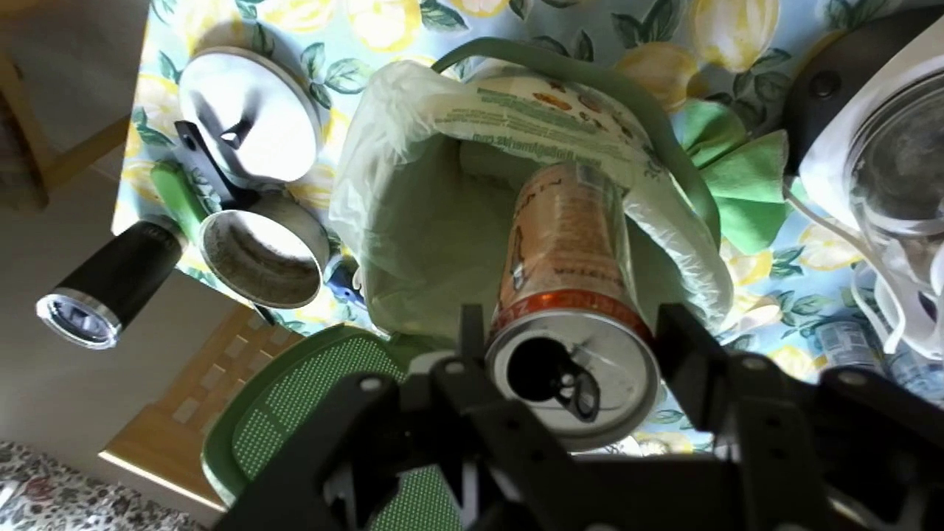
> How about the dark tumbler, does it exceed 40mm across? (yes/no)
yes
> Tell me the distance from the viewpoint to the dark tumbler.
672mm
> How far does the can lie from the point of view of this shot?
186mm
